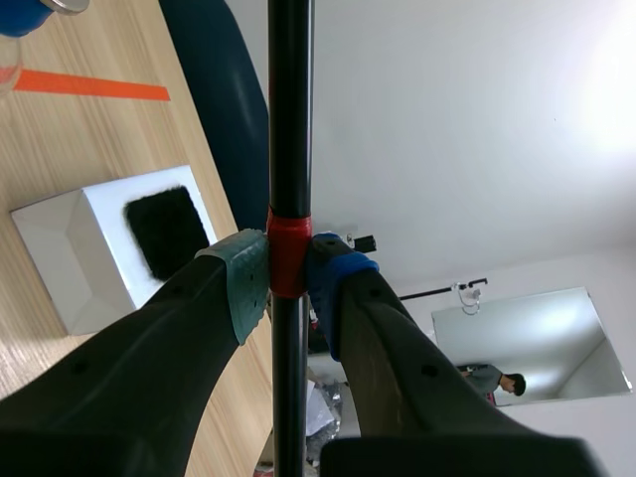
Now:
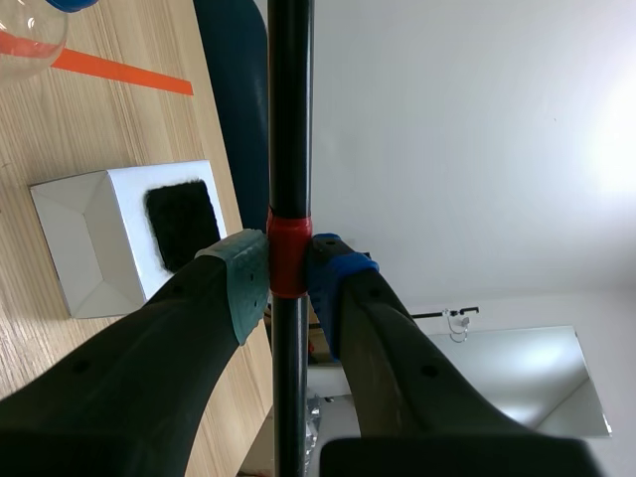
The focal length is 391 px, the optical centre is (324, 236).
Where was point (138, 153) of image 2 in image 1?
[119, 165]
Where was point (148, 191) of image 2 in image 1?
[127, 203]
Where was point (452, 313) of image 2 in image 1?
[461, 287]
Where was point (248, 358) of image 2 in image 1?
[256, 353]
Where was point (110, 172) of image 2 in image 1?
[86, 189]
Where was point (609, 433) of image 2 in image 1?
[630, 389]
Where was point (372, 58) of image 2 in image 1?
[353, 39]
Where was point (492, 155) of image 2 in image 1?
[485, 124]
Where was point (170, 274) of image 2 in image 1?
[160, 282]
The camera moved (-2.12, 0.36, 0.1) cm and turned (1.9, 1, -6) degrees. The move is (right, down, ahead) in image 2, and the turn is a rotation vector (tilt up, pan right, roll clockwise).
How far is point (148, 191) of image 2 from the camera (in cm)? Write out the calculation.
Match in image 1: (127, 203)
Lens distortion: small
Corrected for the turn = (127, 203) rotated by (-1.9, -1, 6) degrees = (123, 195)
Parallax in x = 123 − 148 = -25 px
Pixels from centre = 123 − 324 = -201 px
Depth = (focal length × move right − pixels from centre × move ahead) ÷ parallax = (391 × (-2.12) − (-201) × 0.1) ÷ (-25) = (-828.92 − (-20.1)) ÷ (-25) = -808.82 ÷ (-25) = 32.4 cm
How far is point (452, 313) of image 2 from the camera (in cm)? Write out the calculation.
Match in image 1: (461, 287)
Lens distortion: small
Corrected for the turn = (461, 287) rotated by (-1.9, -1, 6) degrees = (447, 314)
Parallax in x = 447 − 452 = -5 px, too small to triangulate
Depth ≈ 243.3 cm
